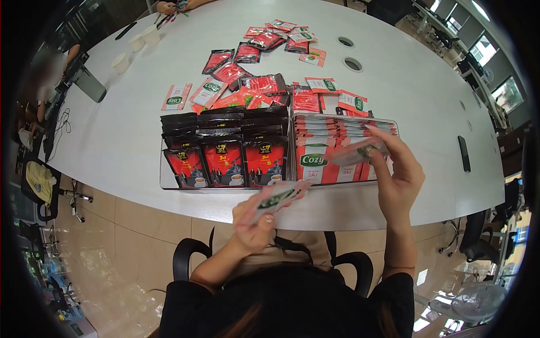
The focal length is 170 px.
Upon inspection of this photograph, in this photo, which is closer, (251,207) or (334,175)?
(251,207)

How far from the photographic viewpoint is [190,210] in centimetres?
27.5

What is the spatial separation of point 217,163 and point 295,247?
314mm

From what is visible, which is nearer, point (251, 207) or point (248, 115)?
point (251, 207)

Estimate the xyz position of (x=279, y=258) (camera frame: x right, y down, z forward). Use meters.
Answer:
(0.015, 0.230, 0.396)

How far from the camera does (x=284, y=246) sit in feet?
1.433

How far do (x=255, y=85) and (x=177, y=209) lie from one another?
292mm

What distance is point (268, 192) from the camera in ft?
0.463

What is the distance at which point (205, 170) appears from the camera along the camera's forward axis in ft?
0.837

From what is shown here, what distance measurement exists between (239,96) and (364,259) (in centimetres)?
58.3

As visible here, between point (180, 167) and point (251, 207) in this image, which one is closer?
point (251, 207)

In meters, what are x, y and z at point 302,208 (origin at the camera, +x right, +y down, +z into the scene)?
(0.049, 0.071, 0.290)

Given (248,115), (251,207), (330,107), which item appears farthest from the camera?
(330,107)

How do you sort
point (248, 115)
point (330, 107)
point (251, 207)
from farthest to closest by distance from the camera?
point (330, 107)
point (248, 115)
point (251, 207)

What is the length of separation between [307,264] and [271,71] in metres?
0.502

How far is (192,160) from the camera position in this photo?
9.48 inches

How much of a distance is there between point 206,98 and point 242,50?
0.181m

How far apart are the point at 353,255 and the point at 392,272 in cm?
27.6

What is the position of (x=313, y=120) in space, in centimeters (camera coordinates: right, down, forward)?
(6.1, -7.2, 25.1)

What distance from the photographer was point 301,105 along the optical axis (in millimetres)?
328

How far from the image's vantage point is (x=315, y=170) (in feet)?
0.927

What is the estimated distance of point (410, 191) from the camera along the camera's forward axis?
0.149 meters

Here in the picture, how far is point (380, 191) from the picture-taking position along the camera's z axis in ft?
0.576
